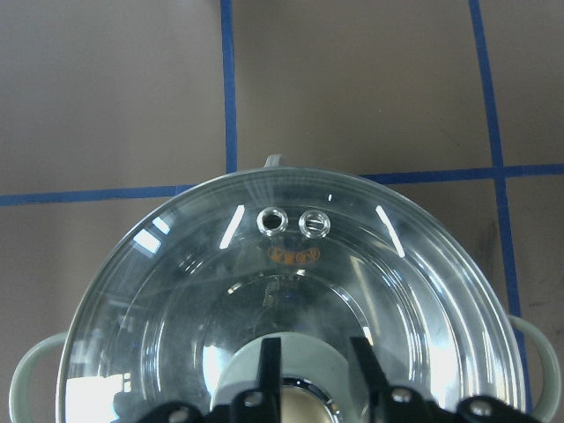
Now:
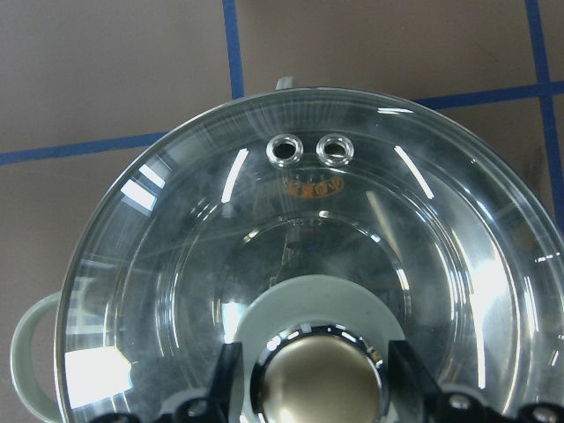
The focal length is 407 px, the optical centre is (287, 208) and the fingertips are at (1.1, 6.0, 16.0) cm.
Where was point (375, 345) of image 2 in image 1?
[336, 398]
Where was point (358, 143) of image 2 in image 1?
[334, 219]
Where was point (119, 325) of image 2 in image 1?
[113, 358]
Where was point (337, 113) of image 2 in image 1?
[319, 192]
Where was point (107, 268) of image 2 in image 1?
[112, 305]
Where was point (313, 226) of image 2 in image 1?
[292, 280]
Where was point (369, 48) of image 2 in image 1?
[349, 126]
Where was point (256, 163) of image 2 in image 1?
[247, 229]
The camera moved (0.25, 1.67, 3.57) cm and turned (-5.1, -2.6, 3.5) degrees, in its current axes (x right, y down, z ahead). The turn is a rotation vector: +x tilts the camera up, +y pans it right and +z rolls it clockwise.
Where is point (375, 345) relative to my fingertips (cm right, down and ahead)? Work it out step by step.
In image 1: (336, 398)
Lens distortion: small
With the camera's turn undone = (336, 398) rotated by (5.1, 2.6, -3.5) degrees = (363, 353)
Disparity in x = 363 - 375 = -12 px
Pixels from centre = 363 - 287 = 76 px
Depth = (focal length * move right - pixels from centre * move ahead) / disparity = (407 * 0.25 - 76 * 3.57) / (-12) = (101.75 - 271.32) / (-12) = -169.57 / (-12) = 14.1 cm
Right of the camera = (x - centre x) * depth / focal length = (375 - 287) * 14.1 / 407 = 3.0 cm
Down from the camera = (y - centre y) * depth / focal length = (345 - 208) * 14.1 / 407 = 4.7 cm
From the fingertips = (right, down, depth) - fingertips = (3.0, 4.7, 14.1) - (1.1, 6.0, 16.0) = (1.9, -1.3, -1.9) cm
Between the fingers? maybe
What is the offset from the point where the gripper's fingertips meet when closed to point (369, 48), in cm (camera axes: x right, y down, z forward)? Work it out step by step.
In image 1: (349, 126)
Lens distortion: small
With the camera's turn undone = (349, 126) rotated by (5.1, 2.6, -3.5) degrees = (363, 82)
Disparity in y = 82 - 48 = 34 px
Pixels from centre = 82 - 208 = -126 px
Depth = (focal length * move down - pixels from centre * move ahead) / disparity = (407 * 1.67 - (-126) * 3.57) / 34 = (679.69 - (-449.82)) / 34 = 1129.51 / 34 = 33.2 cm
Right of the camera = (x - centre x) * depth / focal length = (369 - 287) * 33.2 / 407 = 6.7 cm
Down from the camera = (y - centre y) * depth / focal length = (48 - 208) * 33.2 / 407 = -13.1 cm
From the fingertips = (right, down, depth) - fingertips = (6.7, -13.1, 33.2) - (1.1, 6.0, 16.0) = (5.6, -19.1, 17.2) cm
Between the fingers? no
